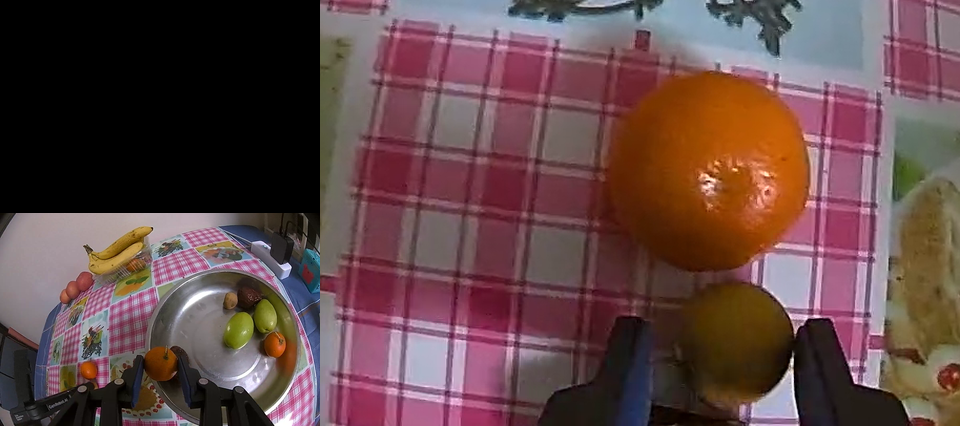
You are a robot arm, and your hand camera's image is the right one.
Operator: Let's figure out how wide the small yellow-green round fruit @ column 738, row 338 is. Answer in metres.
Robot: roughly 0.022 m
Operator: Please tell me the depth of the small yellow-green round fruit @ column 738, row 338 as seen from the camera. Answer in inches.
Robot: roughly 4.6 in
